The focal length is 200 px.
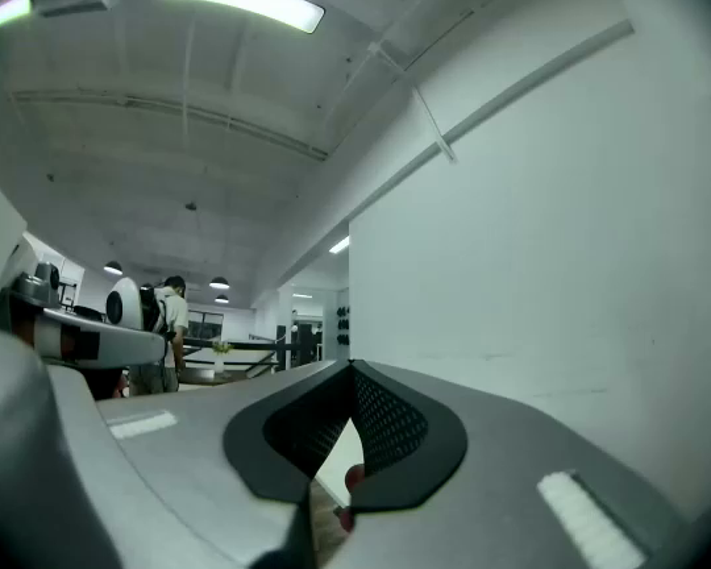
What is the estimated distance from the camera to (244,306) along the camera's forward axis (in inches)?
226.84

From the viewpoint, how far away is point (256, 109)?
1.576 metres

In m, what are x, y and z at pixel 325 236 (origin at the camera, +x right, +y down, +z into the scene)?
(-0.310, -0.499, 2.009)

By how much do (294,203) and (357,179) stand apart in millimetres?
2281

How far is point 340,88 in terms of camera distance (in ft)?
4.706

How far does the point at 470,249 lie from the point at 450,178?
39.9 centimetres

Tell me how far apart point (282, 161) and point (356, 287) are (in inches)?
95.73

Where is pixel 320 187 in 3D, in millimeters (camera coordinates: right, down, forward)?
(-451, -1237, 2343)

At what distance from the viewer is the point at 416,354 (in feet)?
3.140

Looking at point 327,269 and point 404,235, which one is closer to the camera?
point 404,235

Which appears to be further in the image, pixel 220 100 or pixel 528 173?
pixel 220 100

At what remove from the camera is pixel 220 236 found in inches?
171.93

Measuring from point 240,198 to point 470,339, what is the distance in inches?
160.47

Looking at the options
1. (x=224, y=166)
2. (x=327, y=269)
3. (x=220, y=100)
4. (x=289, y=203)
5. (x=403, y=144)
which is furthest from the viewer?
(x=327, y=269)

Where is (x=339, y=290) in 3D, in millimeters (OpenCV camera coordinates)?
(-456, 167, 5482)

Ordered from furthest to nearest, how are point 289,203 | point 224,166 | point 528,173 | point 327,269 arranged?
point 327,269 > point 289,203 > point 224,166 > point 528,173

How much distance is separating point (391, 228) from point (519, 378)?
3.348ft

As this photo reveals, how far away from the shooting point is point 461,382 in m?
0.741

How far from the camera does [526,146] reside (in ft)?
1.793

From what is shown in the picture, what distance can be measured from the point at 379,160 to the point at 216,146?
252.4cm

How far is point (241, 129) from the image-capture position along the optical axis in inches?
68.96

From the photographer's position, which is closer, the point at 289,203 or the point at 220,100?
the point at 220,100

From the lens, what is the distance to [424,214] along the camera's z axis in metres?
1.002
